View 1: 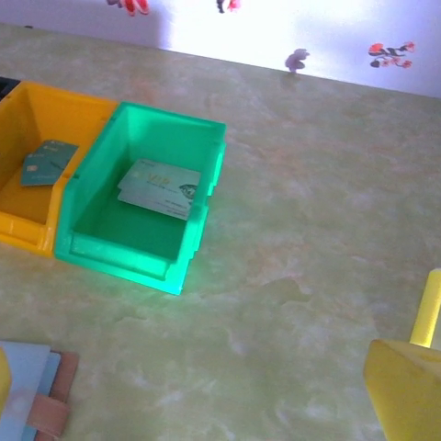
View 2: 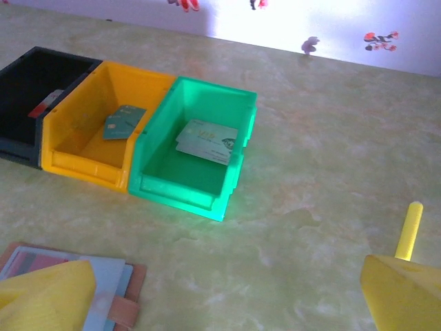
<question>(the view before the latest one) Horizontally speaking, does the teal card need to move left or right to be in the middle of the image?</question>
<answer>Right.</answer>
